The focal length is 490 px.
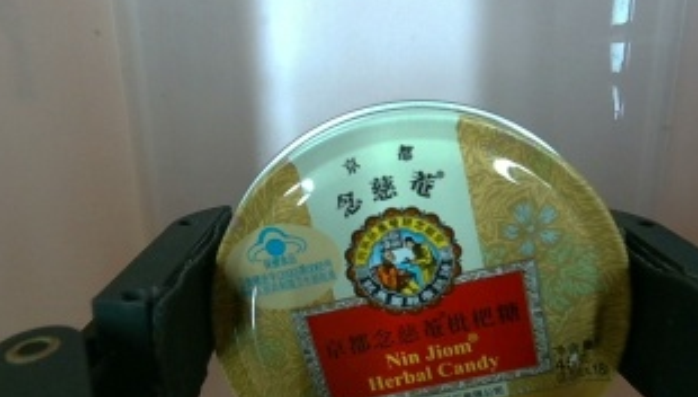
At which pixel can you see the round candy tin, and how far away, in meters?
[422,294], 0.068 meters

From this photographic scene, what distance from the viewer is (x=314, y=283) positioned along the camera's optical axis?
69 mm

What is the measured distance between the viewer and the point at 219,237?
8.2cm

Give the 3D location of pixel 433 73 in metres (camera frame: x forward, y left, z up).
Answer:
(0.127, -0.022, 0.032)

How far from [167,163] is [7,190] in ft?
0.160

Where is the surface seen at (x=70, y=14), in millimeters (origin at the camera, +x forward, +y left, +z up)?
(131, 73, 48)

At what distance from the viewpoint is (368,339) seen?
0.232 ft

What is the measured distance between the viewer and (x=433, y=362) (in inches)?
2.80

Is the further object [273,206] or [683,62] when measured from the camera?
[683,62]

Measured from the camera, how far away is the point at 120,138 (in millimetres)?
138

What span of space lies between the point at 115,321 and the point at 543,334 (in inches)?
2.32

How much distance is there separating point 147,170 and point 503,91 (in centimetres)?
10.0

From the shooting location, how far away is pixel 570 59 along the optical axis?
0.402ft

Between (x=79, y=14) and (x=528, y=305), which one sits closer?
(x=528, y=305)

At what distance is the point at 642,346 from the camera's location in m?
0.073

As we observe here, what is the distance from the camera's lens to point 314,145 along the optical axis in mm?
65

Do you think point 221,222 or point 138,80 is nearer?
point 221,222

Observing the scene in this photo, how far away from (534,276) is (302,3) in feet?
0.302
